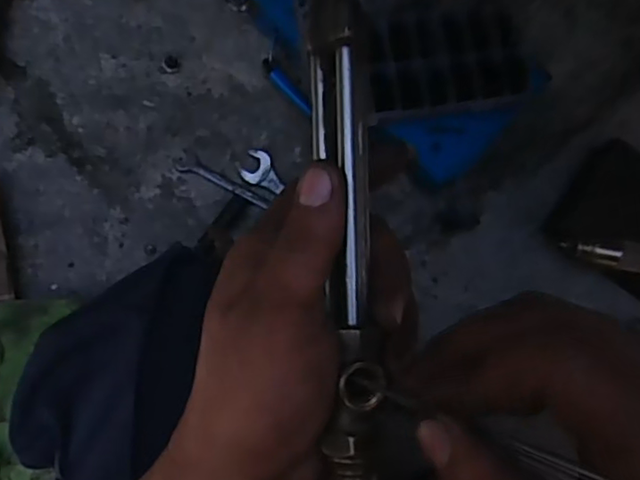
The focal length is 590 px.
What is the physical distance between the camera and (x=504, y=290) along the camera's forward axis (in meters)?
0.640

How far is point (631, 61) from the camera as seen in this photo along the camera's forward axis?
68.7 centimetres

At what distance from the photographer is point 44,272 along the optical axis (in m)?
0.592

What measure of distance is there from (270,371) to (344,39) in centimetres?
12.3

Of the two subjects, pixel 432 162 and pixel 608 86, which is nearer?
pixel 432 162

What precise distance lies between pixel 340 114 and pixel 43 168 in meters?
0.487

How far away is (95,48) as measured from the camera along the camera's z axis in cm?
58.7

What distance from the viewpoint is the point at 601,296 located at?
651 millimetres

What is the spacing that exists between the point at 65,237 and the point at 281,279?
46.8 cm

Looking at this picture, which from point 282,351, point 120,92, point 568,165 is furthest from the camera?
point 568,165

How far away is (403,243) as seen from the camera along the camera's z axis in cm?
62.3

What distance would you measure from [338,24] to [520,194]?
0.472 meters

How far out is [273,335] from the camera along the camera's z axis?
0.635ft

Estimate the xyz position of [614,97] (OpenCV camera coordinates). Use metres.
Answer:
(0.331, -0.160, 0.689)

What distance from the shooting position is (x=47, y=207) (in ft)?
1.974

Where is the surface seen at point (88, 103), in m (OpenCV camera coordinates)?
(-0.234, -0.137, 0.592)

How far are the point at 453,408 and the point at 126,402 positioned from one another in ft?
0.528

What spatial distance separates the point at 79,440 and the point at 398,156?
0.372 meters

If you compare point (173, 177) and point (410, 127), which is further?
point (173, 177)

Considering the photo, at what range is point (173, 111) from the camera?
0.604m

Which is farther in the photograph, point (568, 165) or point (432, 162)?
point (568, 165)

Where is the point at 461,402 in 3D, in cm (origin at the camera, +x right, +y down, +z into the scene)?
(4.0, 4.6, 16.7)

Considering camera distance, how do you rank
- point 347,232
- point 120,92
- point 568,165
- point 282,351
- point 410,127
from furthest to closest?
1. point 568,165
2. point 120,92
3. point 410,127
4. point 347,232
5. point 282,351
